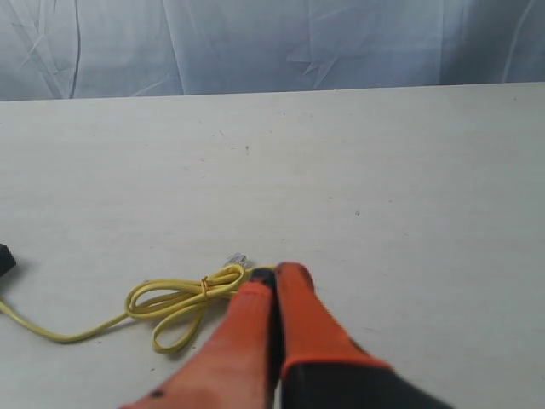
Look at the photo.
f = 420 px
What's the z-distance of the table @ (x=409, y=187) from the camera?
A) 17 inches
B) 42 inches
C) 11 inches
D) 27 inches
A
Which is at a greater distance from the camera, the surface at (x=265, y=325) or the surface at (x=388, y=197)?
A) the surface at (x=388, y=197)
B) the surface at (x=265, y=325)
A
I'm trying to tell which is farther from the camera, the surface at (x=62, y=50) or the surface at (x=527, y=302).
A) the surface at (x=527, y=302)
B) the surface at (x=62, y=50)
B
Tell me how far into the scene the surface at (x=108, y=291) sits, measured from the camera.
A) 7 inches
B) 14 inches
B
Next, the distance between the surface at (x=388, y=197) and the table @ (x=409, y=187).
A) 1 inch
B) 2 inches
A
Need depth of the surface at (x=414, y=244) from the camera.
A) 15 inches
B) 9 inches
A
